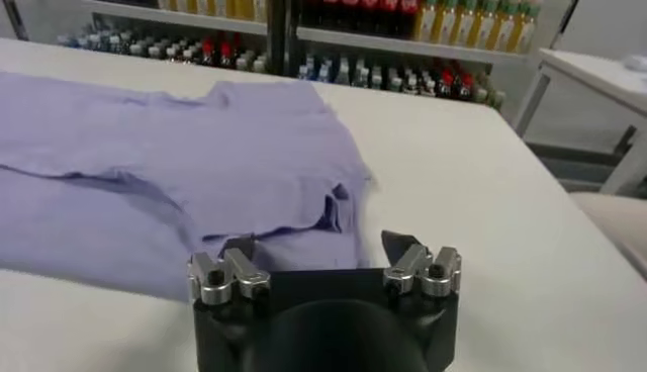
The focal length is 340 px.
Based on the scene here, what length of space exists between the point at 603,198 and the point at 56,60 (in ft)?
3.262

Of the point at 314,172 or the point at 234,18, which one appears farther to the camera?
the point at 234,18

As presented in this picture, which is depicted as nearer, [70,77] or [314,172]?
[314,172]

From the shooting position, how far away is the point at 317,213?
0.943ft

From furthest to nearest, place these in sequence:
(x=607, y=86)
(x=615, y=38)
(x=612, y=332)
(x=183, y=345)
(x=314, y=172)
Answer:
(x=615, y=38)
(x=607, y=86)
(x=314, y=172)
(x=612, y=332)
(x=183, y=345)

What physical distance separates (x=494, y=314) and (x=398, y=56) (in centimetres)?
149.5

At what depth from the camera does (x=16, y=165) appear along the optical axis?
30.5 centimetres

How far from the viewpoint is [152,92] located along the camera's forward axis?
18.56 inches

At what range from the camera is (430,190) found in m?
0.358

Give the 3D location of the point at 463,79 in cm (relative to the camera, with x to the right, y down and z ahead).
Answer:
(57.7, -46.7, 141.1)

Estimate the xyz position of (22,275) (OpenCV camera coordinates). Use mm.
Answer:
(-202, 57, 221)

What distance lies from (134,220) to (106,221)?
2.1 cm

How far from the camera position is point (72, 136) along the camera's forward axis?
359mm

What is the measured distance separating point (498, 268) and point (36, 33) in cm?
177.8

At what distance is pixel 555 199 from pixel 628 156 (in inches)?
24.90

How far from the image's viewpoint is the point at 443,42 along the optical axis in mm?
1277

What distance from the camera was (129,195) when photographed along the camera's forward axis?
11.49 inches

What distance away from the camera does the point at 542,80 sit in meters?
1.134

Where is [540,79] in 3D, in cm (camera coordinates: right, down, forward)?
(72.8, -37.7, 113.5)

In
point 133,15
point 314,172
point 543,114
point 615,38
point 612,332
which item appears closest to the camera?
point 612,332

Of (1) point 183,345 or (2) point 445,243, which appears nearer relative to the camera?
(1) point 183,345

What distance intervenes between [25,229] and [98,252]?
0.062 meters

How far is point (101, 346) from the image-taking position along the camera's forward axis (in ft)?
0.620
